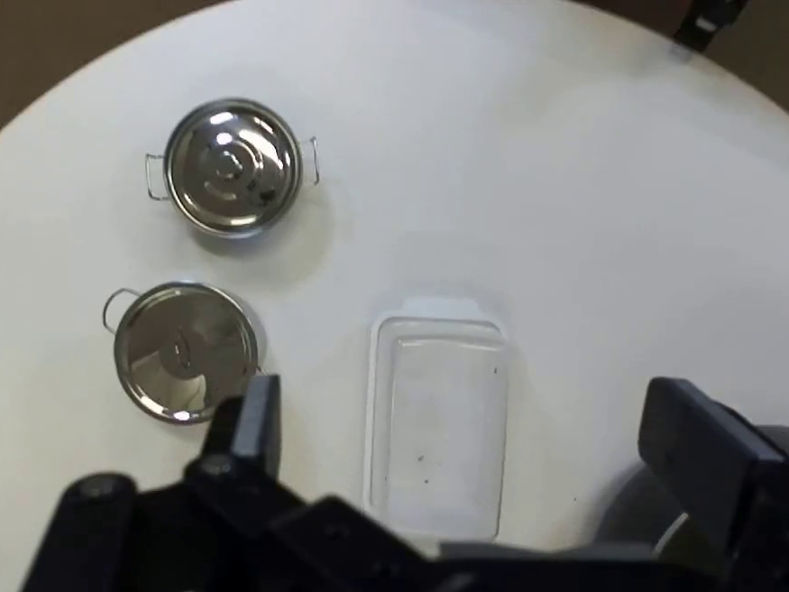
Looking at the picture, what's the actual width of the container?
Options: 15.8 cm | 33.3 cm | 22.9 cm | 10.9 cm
10.9 cm
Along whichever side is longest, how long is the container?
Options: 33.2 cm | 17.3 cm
17.3 cm
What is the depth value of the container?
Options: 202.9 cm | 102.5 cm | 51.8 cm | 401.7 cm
51.8 cm
